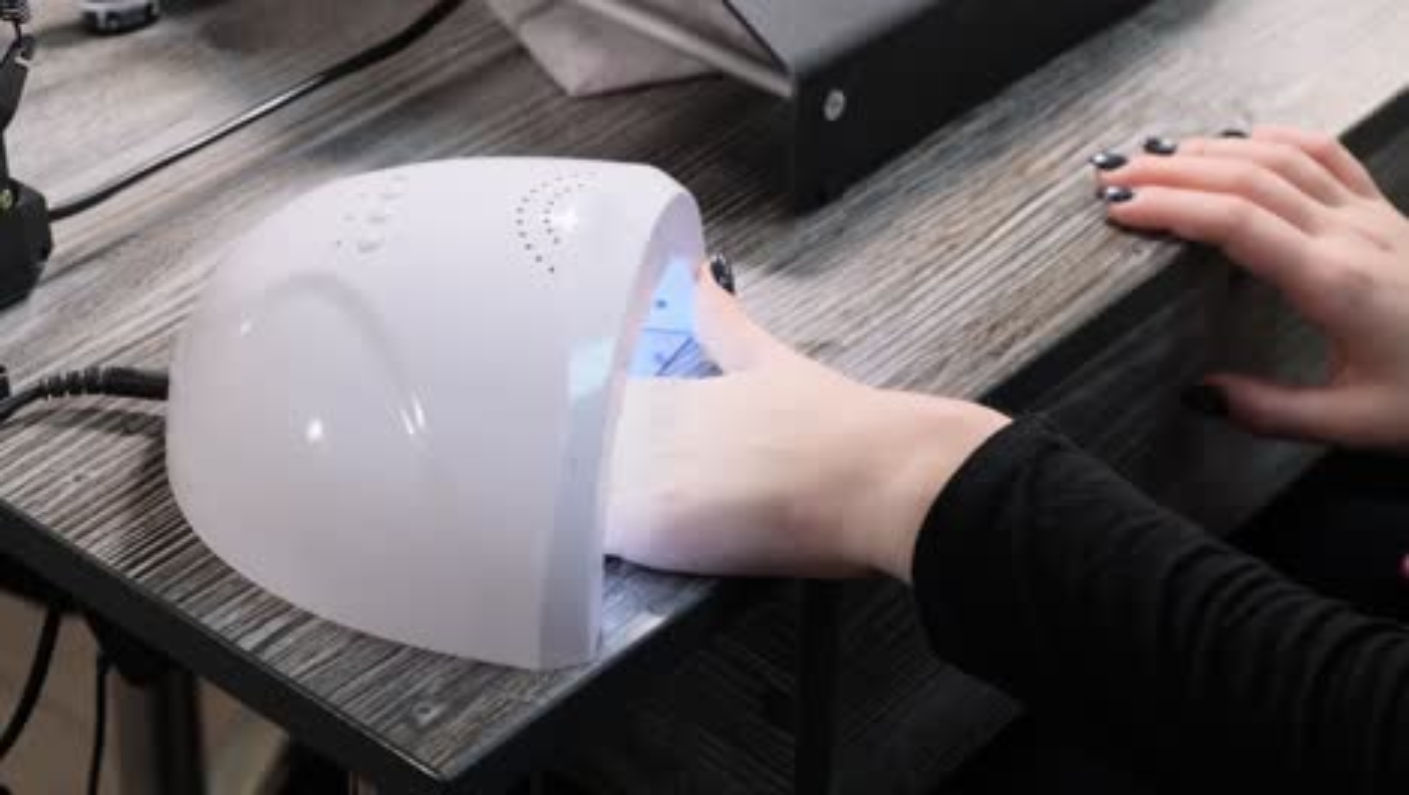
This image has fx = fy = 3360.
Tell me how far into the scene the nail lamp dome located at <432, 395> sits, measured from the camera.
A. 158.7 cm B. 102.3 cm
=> B
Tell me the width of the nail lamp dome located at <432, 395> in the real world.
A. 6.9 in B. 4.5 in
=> A
